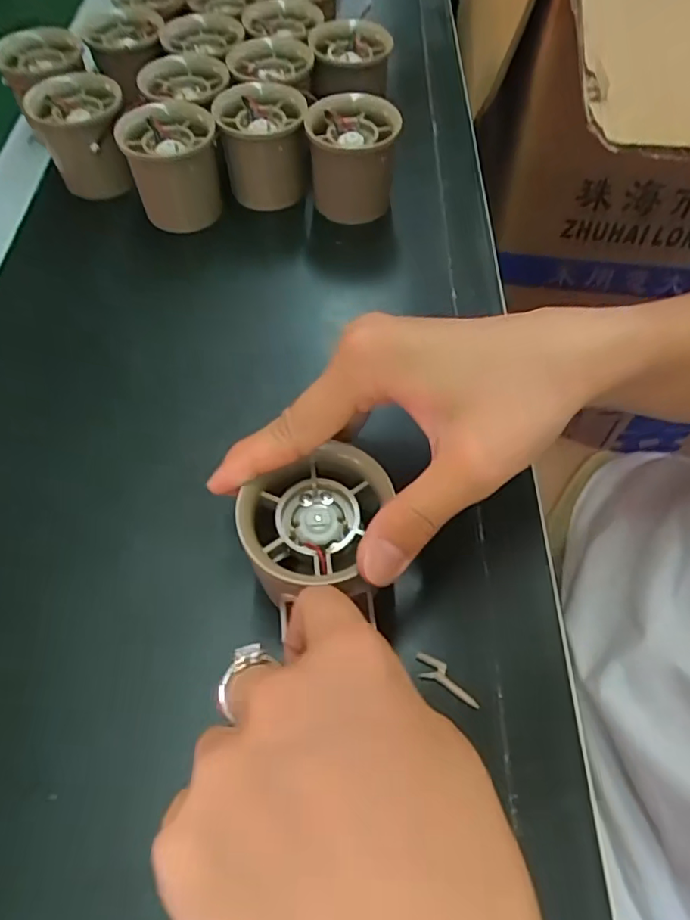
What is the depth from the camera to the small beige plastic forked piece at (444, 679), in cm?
22.2
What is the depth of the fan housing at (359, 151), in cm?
35.6
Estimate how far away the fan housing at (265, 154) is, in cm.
36.0
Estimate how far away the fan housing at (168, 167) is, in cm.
34.7
